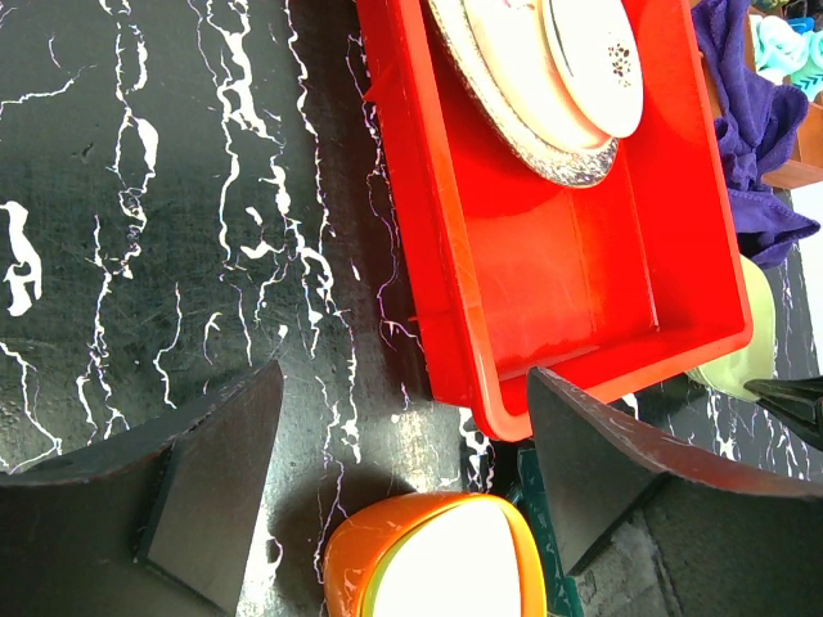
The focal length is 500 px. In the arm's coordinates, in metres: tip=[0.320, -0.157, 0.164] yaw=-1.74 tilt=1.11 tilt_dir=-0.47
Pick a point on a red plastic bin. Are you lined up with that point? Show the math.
Red plastic bin: pixel (607, 283)
Going straight down, the gripper lands at: (265, 384)
Error right in the picture: about 0.287 m
Error up in the picture: about 0.094 m
Picture right, in the arm's axes = (cos(yaw), sin(yaw)) = (cos(-1.74), sin(-1.74)) = (-0.168, -0.986)
Picture up, in the arm's axes = (-sin(yaw), cos(yaw)) = (0.986, -0.168)
Move = error right * picture right + error up * picture up = 0.287 * (-0.168, -0.986) + 0.094 * (0.986, -0.168) = (0.044, -0.299) m
Goal = tip + move = (0.320, -0.157) + (0.044, -0.299) = (0.364, -0.456) m
Distance to move = sqrt(0.044^2 + (-0.299)^2) = 0.302 m
Lined up (within 0.02 m)? 0.302 >= 0.02, so no
